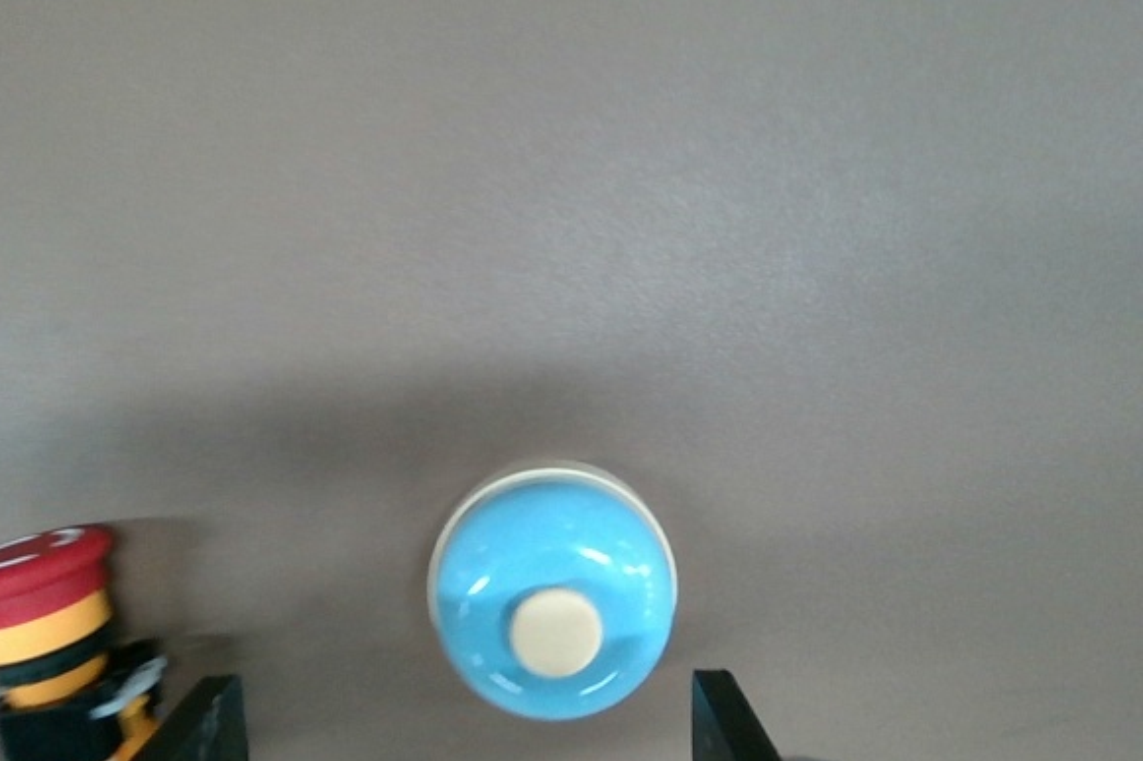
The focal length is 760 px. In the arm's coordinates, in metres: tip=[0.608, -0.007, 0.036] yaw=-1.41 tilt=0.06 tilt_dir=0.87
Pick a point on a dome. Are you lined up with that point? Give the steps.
Dome: at (553, 604)
Spot straight below the gripper: (472, 662)
Gap right in the picture: about 0.019 m
Gap up in the picture: about 0.017 m
Picture right, in the arm's axes = (cos(yaw), sin(yaw)) = (cos(-1.41), sin(-1.41)) = (0.160, -0.987)
Picture up, in the arm's axes = (-sin(yaw), cos(yaw)) = (0.987, 0.160)
Move = gap right * picture right + gap up * picture up = 0.019 * (0.160, -0.987) + 0.017 * (0.987, 0.160) = (0.020, -0.016) m
Goal = tip + move = (0.608, -0.007) + (0.020, -0.016) = (0.628, -0.023) m
Distance to move = sqrt(0.020^2 + (-0.016)^2) = 0.026 m
Lined up (within 0.02 m)? 0.026 >= 0.02, so no
